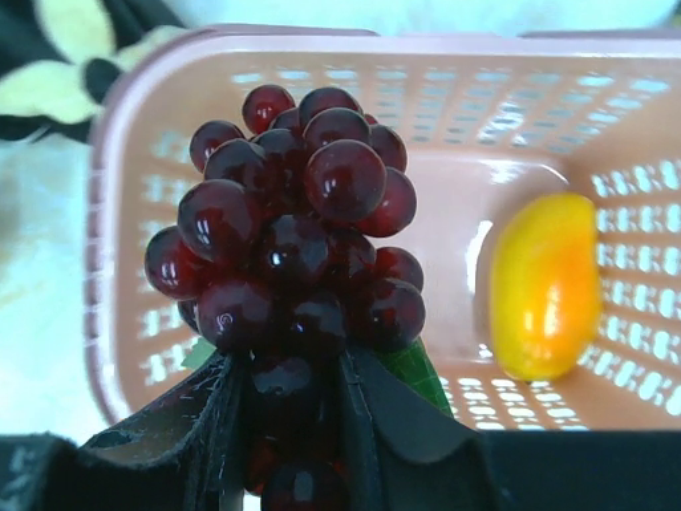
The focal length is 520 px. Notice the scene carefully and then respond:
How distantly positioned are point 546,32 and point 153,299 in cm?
21.0

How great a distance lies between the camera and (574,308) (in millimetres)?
320

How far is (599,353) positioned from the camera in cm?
32.7

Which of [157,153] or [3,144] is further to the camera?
[3,144]

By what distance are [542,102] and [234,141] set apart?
0.201 meters

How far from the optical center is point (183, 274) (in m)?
0.117

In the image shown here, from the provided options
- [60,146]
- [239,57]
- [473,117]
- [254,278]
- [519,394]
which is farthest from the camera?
[60,146]

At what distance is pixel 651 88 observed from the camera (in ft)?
0.785

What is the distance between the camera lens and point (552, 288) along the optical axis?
319 mm

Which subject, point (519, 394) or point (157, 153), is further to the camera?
point (519, 394)

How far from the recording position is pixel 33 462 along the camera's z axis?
31 mm

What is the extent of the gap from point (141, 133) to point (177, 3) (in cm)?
21.6

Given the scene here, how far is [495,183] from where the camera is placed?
1.223ft

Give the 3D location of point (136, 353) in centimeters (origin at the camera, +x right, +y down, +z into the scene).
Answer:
(-9.4, 4.5, 23.3)

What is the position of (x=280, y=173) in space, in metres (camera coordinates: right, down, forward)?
(-0.015, -0.020, 0.129)

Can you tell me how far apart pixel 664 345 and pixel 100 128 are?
29.5cm

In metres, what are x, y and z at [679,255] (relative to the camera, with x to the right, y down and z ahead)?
(0.174, 0.000, 0.276)

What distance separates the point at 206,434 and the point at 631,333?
29.9 centimetres

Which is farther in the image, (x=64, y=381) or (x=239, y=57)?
(x=64, y=381)

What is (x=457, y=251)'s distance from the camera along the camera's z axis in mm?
376

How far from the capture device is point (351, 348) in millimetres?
120

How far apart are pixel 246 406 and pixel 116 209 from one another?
0.161 metres

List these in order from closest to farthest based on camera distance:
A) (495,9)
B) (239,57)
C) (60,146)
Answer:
(239,57) < (495,9) < (60,146)
